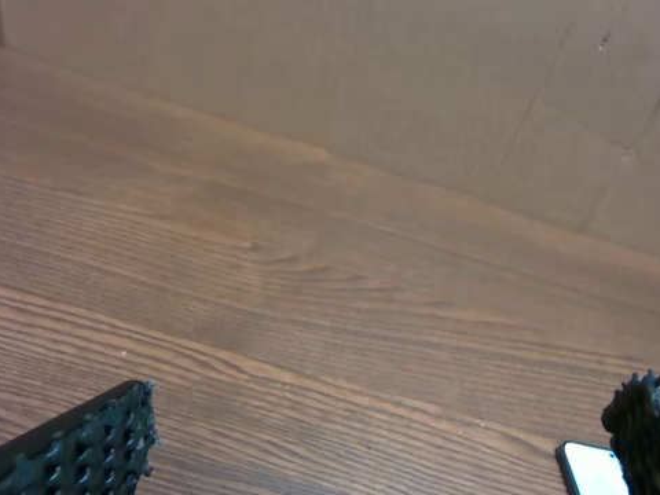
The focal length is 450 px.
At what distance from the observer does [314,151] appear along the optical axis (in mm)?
587

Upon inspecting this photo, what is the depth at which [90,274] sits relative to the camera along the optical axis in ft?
1.058

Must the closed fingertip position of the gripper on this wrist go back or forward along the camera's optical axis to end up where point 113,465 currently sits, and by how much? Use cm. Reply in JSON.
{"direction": "back", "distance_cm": 2.2}

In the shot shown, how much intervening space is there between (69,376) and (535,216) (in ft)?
1.838

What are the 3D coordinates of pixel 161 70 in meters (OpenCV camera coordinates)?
(-0.212, -0.225, 0.586)

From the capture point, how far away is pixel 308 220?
1.462ft

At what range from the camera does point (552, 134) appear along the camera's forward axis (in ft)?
1.787

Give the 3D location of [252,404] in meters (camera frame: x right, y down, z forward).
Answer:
(-0.045, 0.092, 0.266)

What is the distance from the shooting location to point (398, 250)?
0.440 m

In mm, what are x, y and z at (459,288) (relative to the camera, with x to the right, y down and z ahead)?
(123, 38, 413)

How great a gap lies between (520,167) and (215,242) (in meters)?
0.409

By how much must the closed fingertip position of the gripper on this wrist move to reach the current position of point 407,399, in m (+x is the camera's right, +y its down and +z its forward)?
(0.044, 0.067, 0.199)

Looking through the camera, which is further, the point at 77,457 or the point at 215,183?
the point at 215,183

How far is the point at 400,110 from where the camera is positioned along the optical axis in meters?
0.561

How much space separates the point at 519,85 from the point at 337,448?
0.469m

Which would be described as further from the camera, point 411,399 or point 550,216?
point 550,216

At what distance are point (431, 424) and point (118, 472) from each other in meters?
0.241

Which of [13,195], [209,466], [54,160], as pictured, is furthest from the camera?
[54,160]

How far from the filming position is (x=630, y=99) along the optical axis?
0.509 metres

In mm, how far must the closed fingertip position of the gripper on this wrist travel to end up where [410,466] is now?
189

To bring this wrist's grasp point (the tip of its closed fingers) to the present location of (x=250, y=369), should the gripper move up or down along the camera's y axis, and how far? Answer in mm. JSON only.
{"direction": "down", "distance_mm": 43}

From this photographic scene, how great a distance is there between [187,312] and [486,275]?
0.284 m

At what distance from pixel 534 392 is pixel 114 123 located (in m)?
0.502

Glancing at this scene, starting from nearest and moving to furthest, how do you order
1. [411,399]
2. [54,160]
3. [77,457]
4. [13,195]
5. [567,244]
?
[77,457], [411,399], [13,195], [54,160], [567,244]

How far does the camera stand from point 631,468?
0.280ft

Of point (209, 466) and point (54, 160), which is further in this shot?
point (54, 160)

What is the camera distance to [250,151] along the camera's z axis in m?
0.540
